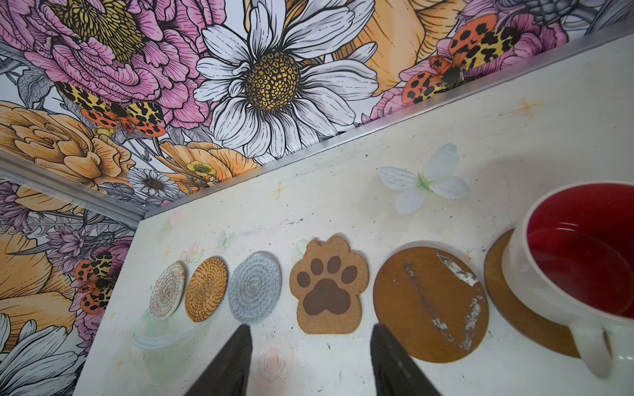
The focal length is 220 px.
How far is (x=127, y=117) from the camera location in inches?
16.40

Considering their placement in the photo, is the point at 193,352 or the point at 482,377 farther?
the point at 193,352

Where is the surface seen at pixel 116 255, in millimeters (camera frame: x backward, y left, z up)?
(-665, 583, -129)

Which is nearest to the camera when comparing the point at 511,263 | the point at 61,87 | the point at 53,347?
the point at 511,263

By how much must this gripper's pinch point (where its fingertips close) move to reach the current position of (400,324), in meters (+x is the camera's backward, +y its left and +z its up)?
(-0.146, -0.098, -0.066)

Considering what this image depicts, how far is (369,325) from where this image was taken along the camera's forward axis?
0.870ft

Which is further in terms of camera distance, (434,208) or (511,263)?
(434,208)

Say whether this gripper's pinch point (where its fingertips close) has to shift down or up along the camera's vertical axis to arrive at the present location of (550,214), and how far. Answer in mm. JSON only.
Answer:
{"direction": "up", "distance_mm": 47}

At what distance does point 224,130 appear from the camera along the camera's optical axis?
441 millimetres

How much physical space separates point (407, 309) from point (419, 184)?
0.15 m

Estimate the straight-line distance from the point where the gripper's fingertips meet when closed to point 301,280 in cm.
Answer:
23.6

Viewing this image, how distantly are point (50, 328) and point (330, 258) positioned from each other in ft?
2.31

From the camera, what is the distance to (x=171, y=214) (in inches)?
23.74

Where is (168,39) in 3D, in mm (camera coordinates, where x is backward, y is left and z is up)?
(-305, 195, 220)

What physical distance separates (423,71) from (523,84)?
4.94 inches

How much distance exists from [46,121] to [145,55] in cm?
28.9

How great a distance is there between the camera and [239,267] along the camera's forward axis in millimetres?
397

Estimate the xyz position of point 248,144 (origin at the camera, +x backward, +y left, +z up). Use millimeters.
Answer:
(-471, 133, 129)

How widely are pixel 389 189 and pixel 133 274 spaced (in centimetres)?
64.8

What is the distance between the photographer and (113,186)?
61.1cm

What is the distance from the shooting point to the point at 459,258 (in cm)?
24.8

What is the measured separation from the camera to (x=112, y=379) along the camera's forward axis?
1.474ft

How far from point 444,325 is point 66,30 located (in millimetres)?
576

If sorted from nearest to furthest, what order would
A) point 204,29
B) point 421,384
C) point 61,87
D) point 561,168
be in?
point 421,384
point 561,168
point 204,29
point 61,87

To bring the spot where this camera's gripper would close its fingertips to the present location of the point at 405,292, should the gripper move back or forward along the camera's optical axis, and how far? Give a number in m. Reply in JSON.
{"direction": "forward", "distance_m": 0.156}

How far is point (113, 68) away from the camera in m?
0.34

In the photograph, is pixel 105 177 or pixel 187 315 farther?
pixel 105 177
